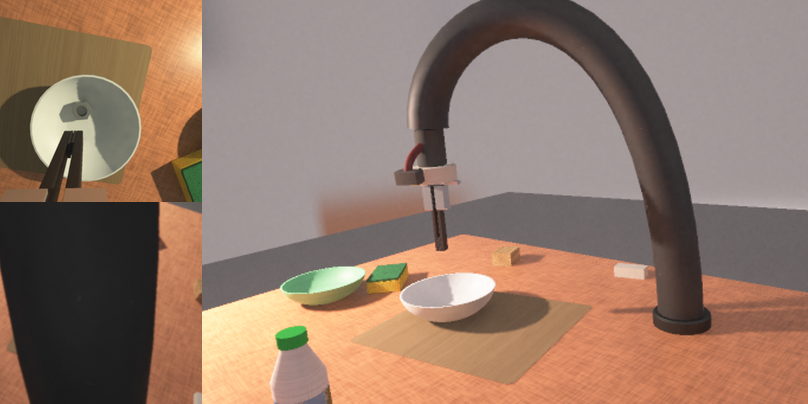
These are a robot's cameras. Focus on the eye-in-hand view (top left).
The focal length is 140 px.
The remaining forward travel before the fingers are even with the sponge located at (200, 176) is 4.1 inches.
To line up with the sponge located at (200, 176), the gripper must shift right.
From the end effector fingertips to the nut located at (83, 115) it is 4.5 inches.
